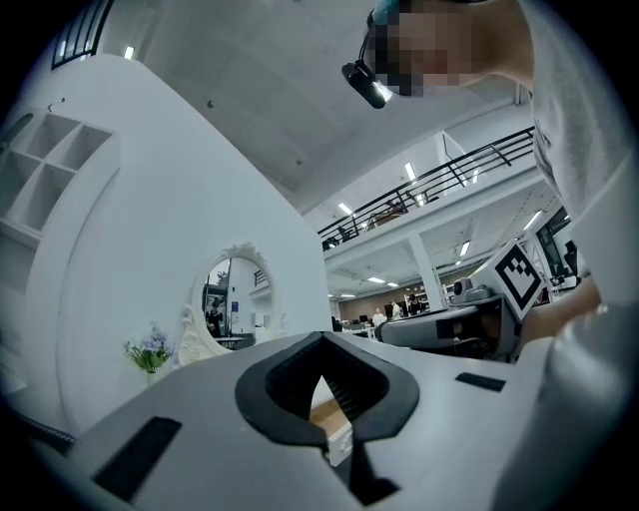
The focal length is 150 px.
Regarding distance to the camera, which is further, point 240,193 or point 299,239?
point 299,239

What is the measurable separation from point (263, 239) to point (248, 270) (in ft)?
0.935

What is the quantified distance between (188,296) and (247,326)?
36.4 cm

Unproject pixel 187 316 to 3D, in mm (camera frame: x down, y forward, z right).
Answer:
(274, 544, -617)

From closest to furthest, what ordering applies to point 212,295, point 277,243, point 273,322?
point 212,295, point 273,322, point 277,243

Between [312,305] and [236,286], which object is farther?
[312,305]

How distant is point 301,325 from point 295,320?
67 millimetres

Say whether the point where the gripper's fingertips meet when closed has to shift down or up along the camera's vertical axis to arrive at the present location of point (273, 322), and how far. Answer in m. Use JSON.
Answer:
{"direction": "down", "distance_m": 0.365}

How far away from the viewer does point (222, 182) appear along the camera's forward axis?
3.121ft

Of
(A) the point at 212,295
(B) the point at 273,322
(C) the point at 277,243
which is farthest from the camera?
(C) the point at 277,243

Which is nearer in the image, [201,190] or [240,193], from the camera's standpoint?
[201,190]

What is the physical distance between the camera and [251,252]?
0.936 metres

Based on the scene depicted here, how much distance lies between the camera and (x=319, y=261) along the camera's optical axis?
158.1 cm

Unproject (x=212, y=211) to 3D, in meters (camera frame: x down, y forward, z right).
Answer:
(-0.307, 0.828, -0.690)

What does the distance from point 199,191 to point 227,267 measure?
0.557 m

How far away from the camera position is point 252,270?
0.942 metres

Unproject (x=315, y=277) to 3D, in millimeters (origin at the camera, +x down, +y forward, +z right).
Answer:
(184, 1402, -39)

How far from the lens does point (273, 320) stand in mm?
917

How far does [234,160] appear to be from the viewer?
1.117m

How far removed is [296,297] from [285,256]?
0.338m

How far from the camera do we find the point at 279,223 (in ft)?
4.280

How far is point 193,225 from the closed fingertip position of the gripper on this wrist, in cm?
98.2

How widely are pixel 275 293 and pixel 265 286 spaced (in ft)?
0.272

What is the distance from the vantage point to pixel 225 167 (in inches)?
39.78

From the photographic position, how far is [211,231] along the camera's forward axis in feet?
2.586

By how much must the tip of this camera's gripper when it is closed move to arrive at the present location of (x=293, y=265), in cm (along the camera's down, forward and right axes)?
(0.9, 112.0, -22.4)
